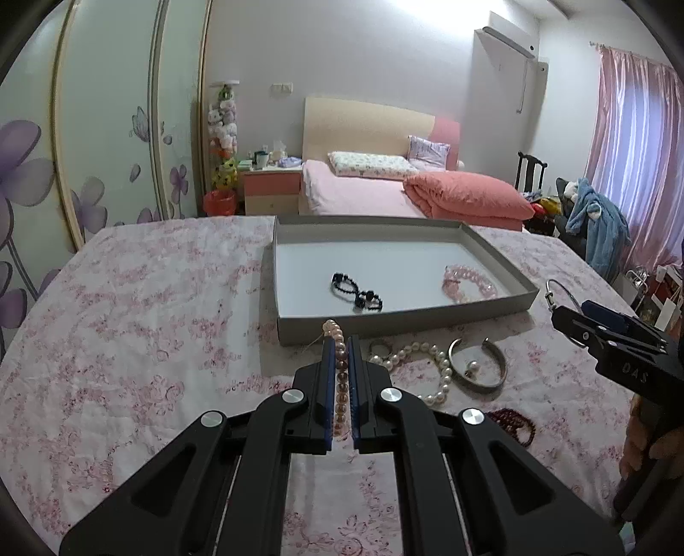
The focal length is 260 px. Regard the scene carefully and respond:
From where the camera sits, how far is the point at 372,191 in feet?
5.227

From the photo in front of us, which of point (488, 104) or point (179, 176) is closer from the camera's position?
point (179, 176)

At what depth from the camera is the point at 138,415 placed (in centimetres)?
13.9

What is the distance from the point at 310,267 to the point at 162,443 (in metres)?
0.253

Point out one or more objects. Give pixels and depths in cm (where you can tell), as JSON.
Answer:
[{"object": "flowered tablecloth", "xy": [150, 321], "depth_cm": 22.0}, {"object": "pink crystal bracelet", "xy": [471, 276]}, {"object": "black bead bracelet", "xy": [356, 291]}, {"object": "open silver cuff", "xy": [479, 364], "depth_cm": 22.4}, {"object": "grey tray", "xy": [385, 321], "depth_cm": 23.0}, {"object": "pink pearl bracelet", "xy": [341, 368]}]

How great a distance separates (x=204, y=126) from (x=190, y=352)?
85.51 inches

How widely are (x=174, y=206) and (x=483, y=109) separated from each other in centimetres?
295.8

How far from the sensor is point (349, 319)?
0.713ft

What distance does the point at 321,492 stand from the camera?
0.415 ft

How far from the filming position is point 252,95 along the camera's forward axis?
5.538 feet

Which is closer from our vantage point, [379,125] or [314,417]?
[314,417]

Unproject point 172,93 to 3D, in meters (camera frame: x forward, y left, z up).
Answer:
(1.082, 1.054, 1.147)

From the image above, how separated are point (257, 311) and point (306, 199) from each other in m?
1.427

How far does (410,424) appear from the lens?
0.061 m

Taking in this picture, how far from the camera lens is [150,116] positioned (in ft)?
3.058

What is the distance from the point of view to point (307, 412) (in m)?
0.072

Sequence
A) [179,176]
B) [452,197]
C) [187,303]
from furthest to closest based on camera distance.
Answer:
[179,176], [452,197], [187,303]

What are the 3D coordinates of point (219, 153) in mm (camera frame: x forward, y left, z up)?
(1765, 959, 982)
